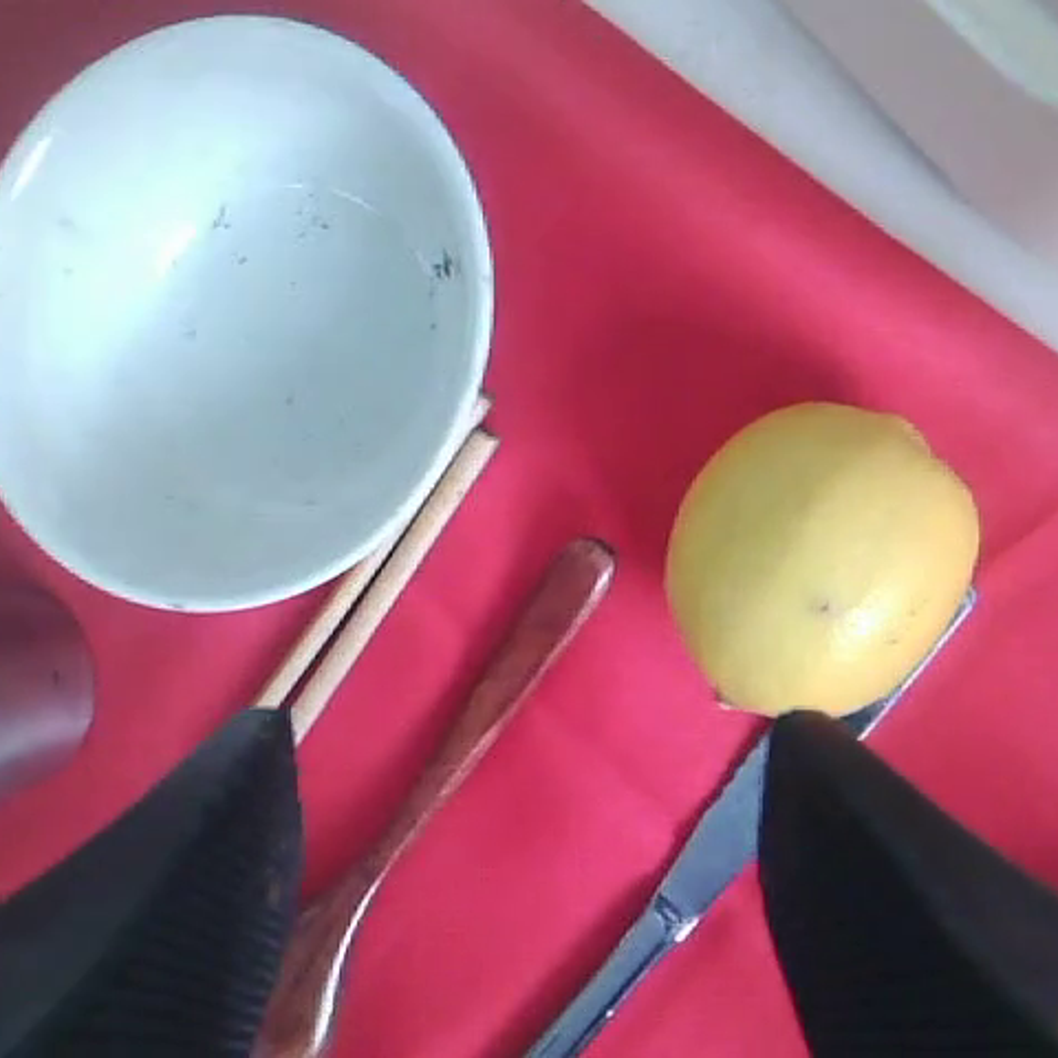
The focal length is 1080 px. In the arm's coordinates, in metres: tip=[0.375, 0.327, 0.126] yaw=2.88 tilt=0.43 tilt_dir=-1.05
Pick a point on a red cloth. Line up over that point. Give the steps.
Red cloth: pixel (686, 287)
Going straight down, the gripper lands at: (681, 628)
Offset right in the picture ≈ -0.007 m
Offset up in the picture ≈ 0.074 m
Picture right, in the arm's axes = (cos(yaw), sin(yaw)) = (cos(2.88), sin(2.88)) = (-0.966, 0.259)
Picture up, in the arm's axes = (-sin(yaw), cos(yaw)) = (-0.259, -0.966)
Move = offset right × picture right + offset up × picture up = -0.007 × (-0.966, 0.259) + 0.074 × (-0.259, -0.966) = (-0.012, -0.073) m
New position = tip + move = (0.375, 0.327) + (-0.012, -0.073) = (0.363, 0.254) m
Length of the move = √((-0.012)² + (-0.073)²) = 0.074 m
Lined up already (within 0.02 m)? 0.074 ≥ 0.02, so no
